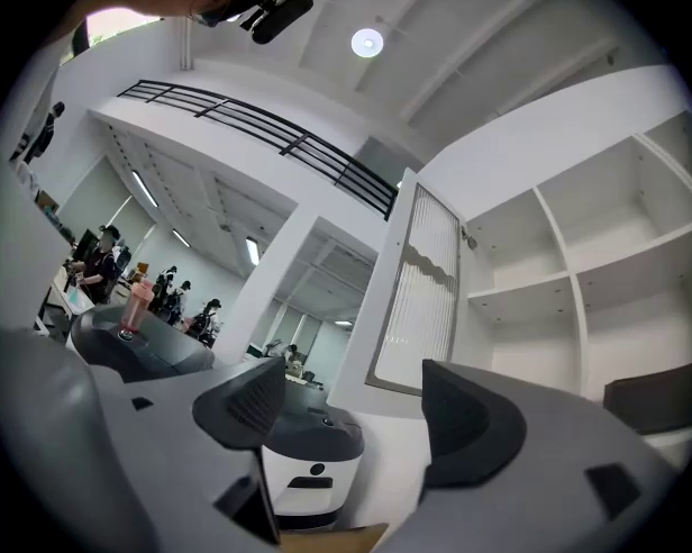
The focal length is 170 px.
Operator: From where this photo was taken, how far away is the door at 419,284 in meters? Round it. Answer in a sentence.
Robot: I'd say 0.4 m.
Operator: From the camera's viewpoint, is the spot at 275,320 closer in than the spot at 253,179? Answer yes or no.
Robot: No.
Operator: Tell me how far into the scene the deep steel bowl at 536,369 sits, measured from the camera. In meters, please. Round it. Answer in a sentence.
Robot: I don't see a deep steel bowl.
